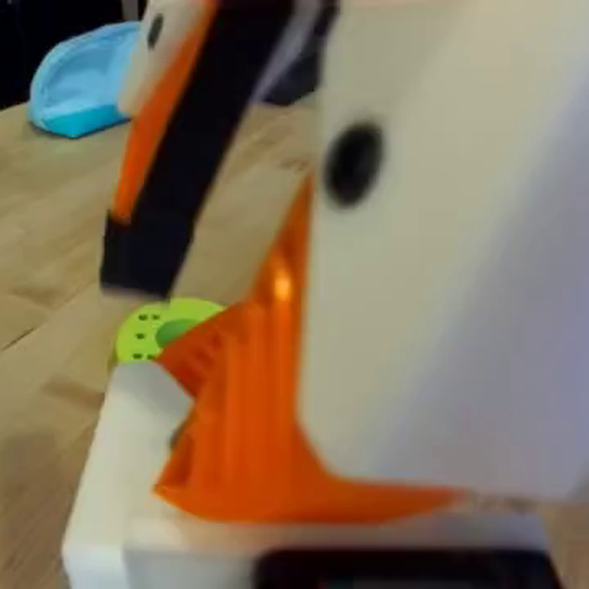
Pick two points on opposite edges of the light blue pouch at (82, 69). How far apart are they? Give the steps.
True size ≈ 11.4 cm
Edge pixels: (73, 137), (87, 33)
Size in pixels = √((87 − 73)² + (137 − 33)²) = 105 px
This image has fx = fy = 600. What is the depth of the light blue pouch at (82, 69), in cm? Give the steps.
Depth = focal length × true size / size in pixels = 600 × 11.4 / 105 = 65.1 cm
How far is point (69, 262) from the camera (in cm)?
48.3
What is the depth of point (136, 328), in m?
0.397
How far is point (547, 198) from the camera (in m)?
0.067
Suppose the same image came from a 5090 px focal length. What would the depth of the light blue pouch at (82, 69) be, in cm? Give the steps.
Depth = focal length × true size / size in pixels = 5090 × 11.4 / 105 = 552.6 cm
